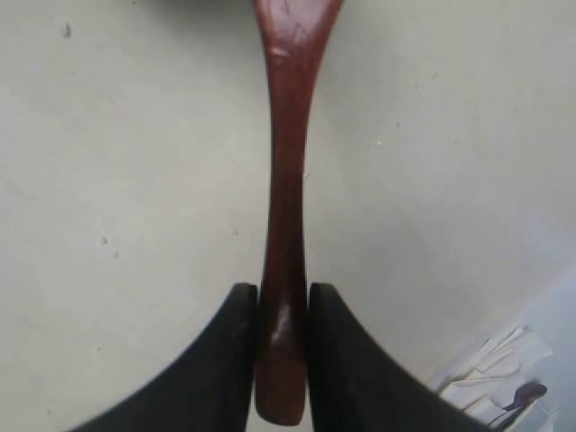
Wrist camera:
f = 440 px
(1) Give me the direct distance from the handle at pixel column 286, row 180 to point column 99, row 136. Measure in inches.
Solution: 4.8 inches
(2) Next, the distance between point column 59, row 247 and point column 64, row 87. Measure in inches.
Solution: 3.1 inches
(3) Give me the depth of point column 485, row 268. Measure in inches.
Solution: 15.1 inches
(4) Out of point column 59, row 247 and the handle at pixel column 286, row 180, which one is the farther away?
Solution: point column 59, row 247
